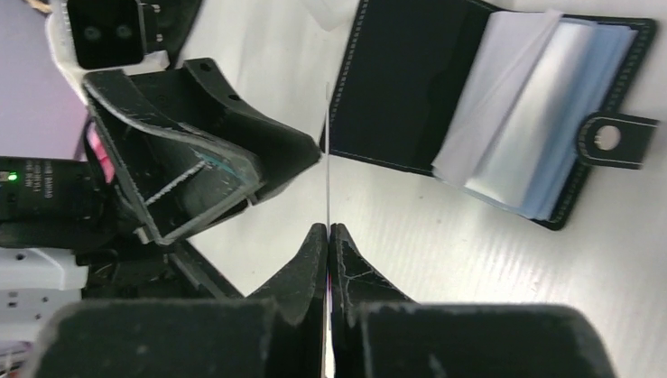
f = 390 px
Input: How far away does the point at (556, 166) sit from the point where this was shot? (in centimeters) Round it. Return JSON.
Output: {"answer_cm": 19}
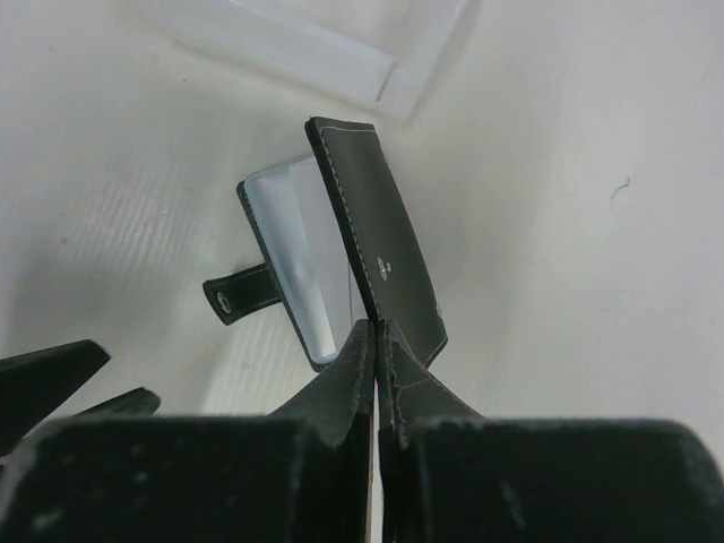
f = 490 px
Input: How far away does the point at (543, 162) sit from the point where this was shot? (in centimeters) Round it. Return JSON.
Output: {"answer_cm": 27}
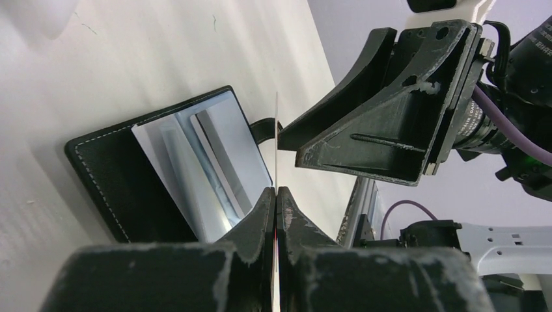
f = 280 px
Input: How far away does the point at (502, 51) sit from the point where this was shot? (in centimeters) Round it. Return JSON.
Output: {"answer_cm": 20}
